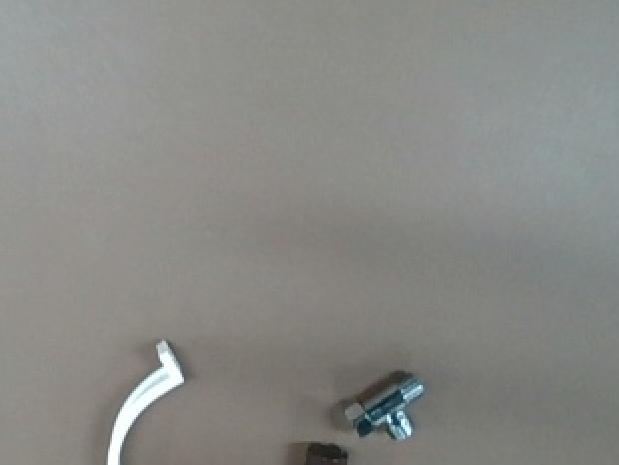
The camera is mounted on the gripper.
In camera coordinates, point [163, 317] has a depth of 54.5 centimetres.
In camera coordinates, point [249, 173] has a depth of 54.2 centimetres.
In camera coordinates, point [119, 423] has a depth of 53.5 centimetres.
